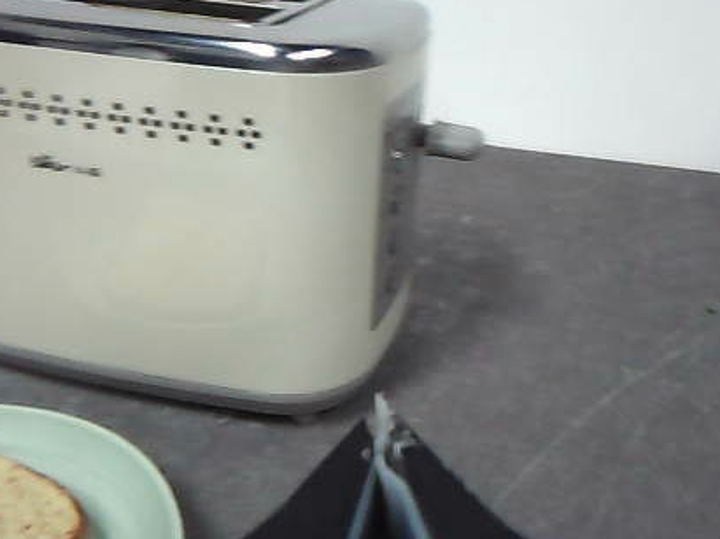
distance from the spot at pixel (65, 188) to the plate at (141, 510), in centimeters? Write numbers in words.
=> fourteen centimetres
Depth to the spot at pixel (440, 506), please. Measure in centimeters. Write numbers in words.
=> ten centimetres
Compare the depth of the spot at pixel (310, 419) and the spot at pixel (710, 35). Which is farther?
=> the spot at pixel (710, 35)
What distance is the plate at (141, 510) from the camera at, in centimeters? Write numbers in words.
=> thirty-one centimetres
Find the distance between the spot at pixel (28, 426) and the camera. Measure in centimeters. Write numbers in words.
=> thirty-four centimetres
